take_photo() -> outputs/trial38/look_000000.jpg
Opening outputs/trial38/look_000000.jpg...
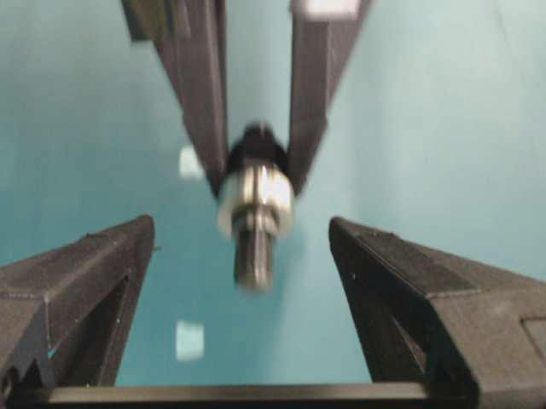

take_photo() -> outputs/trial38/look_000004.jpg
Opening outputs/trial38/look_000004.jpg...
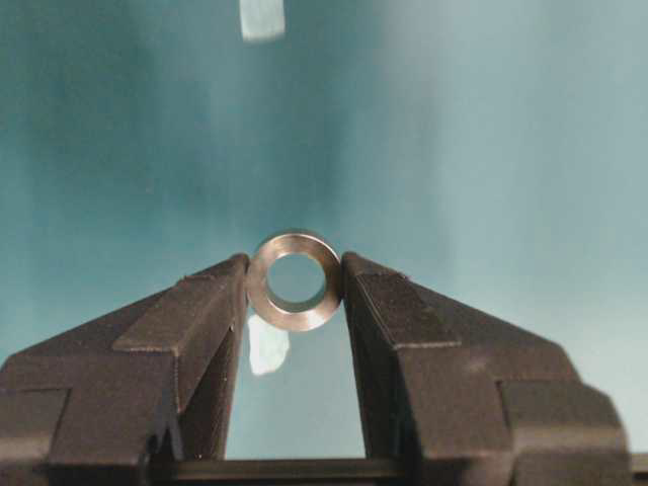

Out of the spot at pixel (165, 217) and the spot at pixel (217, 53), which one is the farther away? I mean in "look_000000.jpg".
The spot at pixel (165, 217), I'd say.

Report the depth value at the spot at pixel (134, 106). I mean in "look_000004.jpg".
The camera is 17.4 cm from the spot at pixel (134, 106).

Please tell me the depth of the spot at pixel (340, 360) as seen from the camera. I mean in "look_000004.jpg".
Approximately 18.3 cm.

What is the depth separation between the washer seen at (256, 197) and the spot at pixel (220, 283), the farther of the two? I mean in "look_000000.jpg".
8.4 cm farther.

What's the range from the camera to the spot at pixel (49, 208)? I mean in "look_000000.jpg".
It's 22.6 cm away.

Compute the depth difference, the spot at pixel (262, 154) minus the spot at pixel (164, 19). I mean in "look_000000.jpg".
My estimate is 2.3 cm.

